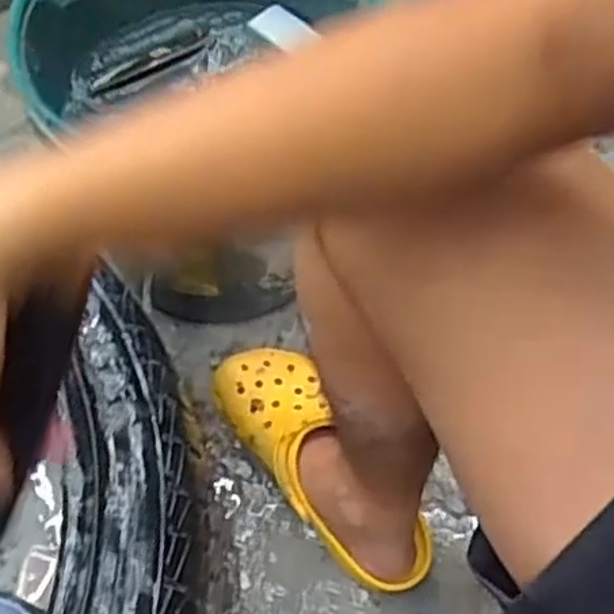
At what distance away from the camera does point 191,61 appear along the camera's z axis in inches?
29.87

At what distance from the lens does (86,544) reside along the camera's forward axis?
495 millimetres

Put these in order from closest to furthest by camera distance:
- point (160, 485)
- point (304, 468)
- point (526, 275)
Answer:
point (526, 275), point (160, 485), point (304, 468)

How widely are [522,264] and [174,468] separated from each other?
27.1 cm

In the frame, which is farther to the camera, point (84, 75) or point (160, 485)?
point (84, 75)

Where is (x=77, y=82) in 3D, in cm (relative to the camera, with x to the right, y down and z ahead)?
(-21.8, -21.4, 71.0)

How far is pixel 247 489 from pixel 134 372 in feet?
0.833

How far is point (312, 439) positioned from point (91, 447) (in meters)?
0.224

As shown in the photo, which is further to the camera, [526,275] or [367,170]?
[526,275]

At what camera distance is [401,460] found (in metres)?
0.552

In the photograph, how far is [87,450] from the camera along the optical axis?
0.523m

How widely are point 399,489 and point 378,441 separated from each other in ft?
0.225

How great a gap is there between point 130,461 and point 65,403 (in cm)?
6.3

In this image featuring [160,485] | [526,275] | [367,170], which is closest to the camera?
[367,170]

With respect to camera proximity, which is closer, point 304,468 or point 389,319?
point 389,319

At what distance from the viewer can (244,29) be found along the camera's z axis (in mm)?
754

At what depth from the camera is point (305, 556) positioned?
731 millimetres

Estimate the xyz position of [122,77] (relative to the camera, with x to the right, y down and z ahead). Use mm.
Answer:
(-183, -227, 741)

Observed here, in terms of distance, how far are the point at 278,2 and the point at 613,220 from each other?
1.646 feet

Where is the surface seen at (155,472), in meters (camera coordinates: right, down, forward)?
(-0.101, 0.109, 0.516)

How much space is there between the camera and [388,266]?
41.2 cm

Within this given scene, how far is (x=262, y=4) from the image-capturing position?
766 millimetres

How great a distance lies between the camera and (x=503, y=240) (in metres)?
0.388
